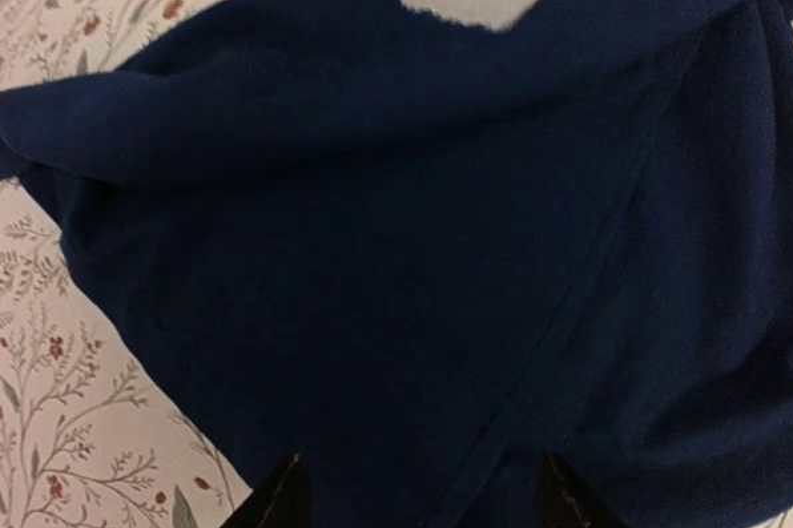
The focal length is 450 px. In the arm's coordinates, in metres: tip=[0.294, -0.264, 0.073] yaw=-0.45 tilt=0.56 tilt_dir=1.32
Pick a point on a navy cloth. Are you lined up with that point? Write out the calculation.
Navy cloth: at (415, 253)
Spot straight below the gripper: (445, 408)
Error right in the image ~ -0.011 m
Error up in the image ~ 0.057 m
Image right, in the arm's axes = (cos(yaw), sin(yaw)) = (cos(-0.45), sin(-0.45)) = (0.900, -0.435)
Image up, in the arm's axes = (-sin(yaw), cos(yaw)) = (0.435, 0.900)
Move = error right * image right + error up * image up = -0.011 * (0.900, -0.435) + 0.057 * (0.435, 0.900) = (0.015, 0.056) m
Target = tip + move = (0.294, -0.264) + (0.015, 0.056) = (0.309, -0.208) m
Distance to move = sqrt(0.015**2 + 0.056**2) = 0.058 m
Lined up (within 0.02 m)? 0.058 >= 0.02, so no
